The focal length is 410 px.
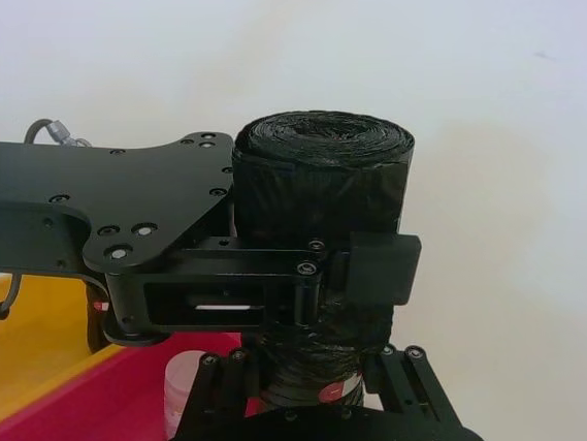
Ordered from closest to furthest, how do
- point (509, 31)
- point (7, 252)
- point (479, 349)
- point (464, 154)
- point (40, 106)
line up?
point (7, 252)
point (509, 31)
point (464, 154)
point (479, 349)
point (40, 106)

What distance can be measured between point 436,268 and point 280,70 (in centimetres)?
20.4

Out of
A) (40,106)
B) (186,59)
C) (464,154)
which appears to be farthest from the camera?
(40,106)

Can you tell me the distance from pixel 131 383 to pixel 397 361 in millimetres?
336

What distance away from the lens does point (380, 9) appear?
289 millimetres

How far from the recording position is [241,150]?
11.5cm

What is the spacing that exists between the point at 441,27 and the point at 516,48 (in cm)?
4.9

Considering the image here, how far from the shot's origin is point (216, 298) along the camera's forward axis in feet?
0.363

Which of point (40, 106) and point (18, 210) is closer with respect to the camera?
point (18, 210)

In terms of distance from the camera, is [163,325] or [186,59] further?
[186,59]

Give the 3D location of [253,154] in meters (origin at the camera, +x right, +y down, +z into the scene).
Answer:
(-0.011, -0.018, 0.114)

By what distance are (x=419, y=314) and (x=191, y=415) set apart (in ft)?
0.817

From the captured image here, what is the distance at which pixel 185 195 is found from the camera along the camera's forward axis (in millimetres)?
113

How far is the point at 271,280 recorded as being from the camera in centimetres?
10.2

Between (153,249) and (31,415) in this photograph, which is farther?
(31,415)

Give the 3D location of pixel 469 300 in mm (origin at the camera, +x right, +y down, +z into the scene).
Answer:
(134, 60, 305)

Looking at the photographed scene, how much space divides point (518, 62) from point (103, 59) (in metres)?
0.408

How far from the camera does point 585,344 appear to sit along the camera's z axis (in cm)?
27.2

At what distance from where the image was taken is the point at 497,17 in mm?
255

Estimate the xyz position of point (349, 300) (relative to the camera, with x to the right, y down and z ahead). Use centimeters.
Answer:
(1.7, 2.4, 12.0)

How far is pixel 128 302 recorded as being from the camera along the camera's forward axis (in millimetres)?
91

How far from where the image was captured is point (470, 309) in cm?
30.7
